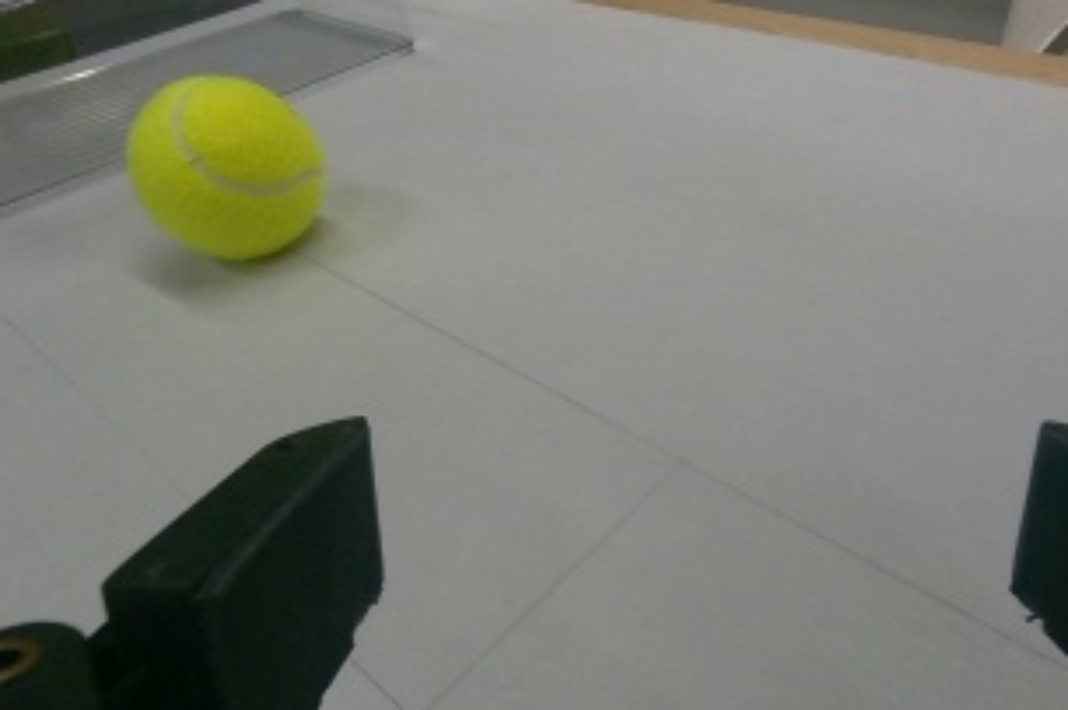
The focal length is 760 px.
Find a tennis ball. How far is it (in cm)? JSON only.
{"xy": [222, 145], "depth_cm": 26.4}
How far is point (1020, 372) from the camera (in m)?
0.225
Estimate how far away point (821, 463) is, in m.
0.206
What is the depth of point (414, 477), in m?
0.212
